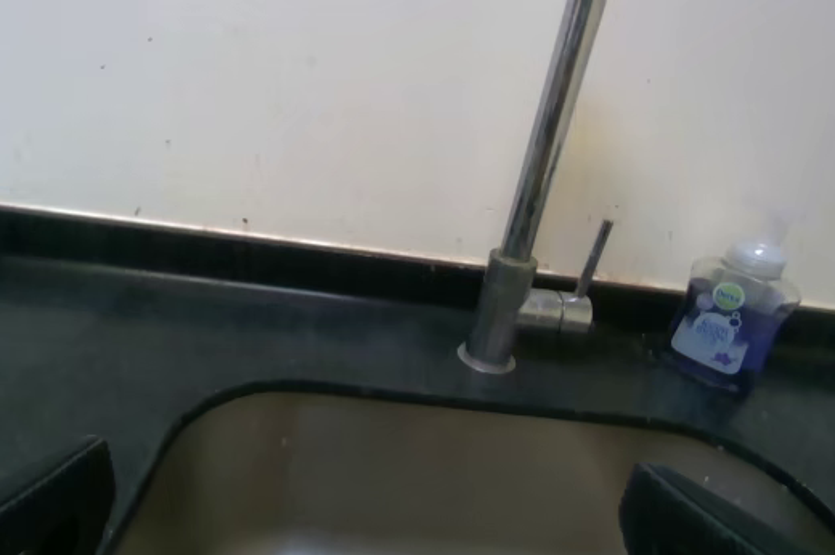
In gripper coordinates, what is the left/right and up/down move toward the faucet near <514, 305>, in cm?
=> Right by 11 centimetres, then down by 13 centimetres.
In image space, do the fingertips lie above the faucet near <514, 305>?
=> No.
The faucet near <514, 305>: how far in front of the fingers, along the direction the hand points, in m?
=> 0.29 metres.
